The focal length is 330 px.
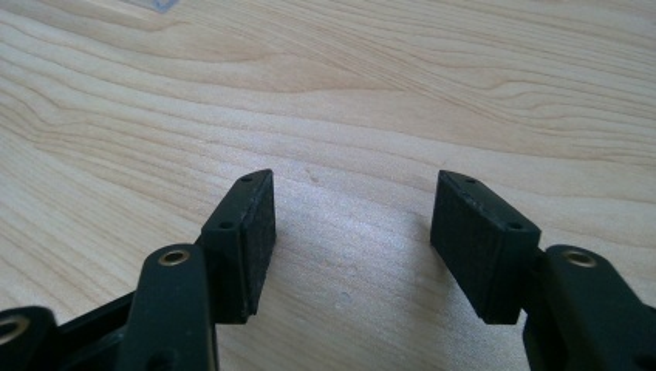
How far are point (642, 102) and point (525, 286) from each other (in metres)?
0.12

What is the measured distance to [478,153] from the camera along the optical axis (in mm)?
124

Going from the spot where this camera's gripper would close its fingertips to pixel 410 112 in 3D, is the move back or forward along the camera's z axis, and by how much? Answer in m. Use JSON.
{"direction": "forward", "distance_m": 0.023}

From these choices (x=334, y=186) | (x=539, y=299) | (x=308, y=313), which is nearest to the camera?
(x=539, y=299)

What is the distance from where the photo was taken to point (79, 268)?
0.10m

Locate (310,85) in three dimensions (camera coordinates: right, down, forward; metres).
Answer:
(-0.006, -0.042, 0.140)

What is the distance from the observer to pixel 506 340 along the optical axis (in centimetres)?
9.2

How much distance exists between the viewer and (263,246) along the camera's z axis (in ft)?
0.26

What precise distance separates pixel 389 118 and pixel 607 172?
81 mm

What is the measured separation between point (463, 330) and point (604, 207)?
68 mm

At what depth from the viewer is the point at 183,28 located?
15.8cm

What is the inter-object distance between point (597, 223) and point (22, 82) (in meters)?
0.23

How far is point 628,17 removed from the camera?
0.536 ft

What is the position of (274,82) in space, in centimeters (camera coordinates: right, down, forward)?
(-2.1, -4.4, 14.1)

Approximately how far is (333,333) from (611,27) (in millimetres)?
192

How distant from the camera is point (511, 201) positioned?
114mm

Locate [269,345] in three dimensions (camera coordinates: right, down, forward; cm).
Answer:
(-1.5, 4.4, 9.2)

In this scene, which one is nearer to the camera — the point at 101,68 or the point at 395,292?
the point at 395,292

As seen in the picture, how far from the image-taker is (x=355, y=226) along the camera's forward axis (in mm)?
109

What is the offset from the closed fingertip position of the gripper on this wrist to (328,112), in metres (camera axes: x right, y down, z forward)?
(-0.007, -0.033, 0.023)

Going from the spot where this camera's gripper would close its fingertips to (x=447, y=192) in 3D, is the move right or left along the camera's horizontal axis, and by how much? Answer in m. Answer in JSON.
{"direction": "right", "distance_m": 0.023}

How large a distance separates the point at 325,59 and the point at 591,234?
0.12 metres

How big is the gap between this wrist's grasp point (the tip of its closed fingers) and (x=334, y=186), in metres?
0.009

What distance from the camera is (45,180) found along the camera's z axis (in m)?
0.12

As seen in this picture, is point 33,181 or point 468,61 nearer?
point 33,181

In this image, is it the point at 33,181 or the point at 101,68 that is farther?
the point at 101,68

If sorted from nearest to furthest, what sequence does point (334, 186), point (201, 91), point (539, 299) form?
point (539, 299), point (334, 186), point (201, 91)
